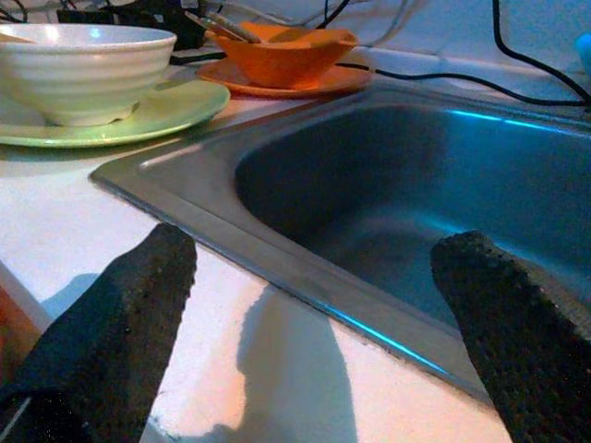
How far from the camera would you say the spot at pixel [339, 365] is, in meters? 0.121
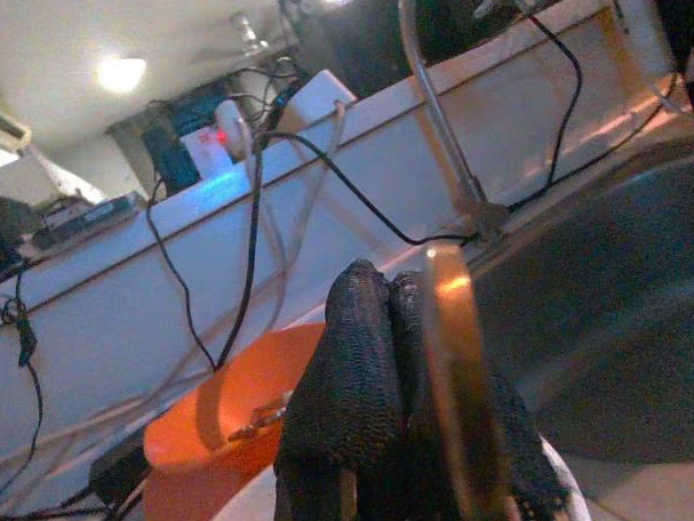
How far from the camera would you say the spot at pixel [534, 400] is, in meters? 0.537
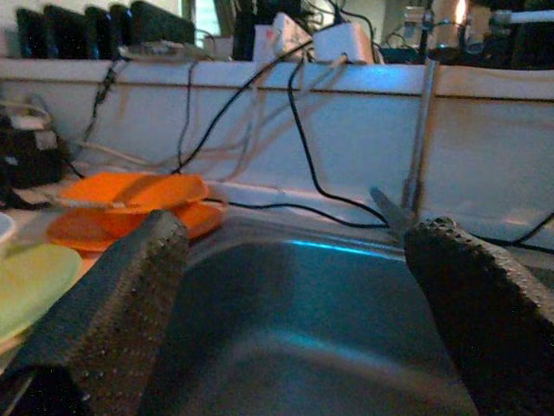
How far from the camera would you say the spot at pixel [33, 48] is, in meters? 0.760
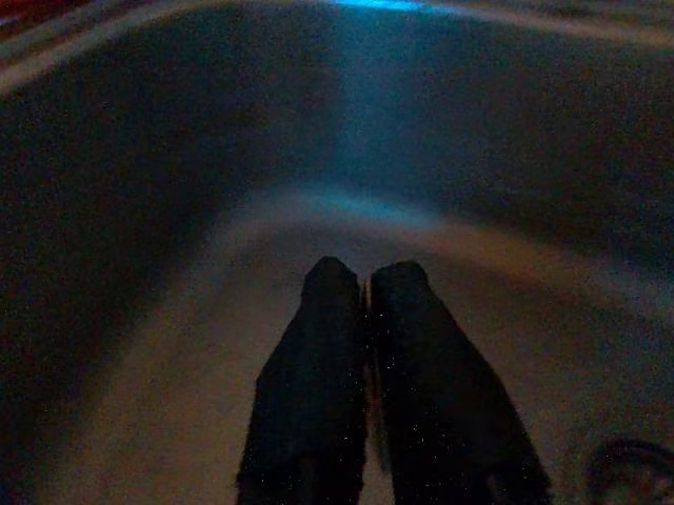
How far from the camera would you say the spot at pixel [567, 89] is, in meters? 0.248
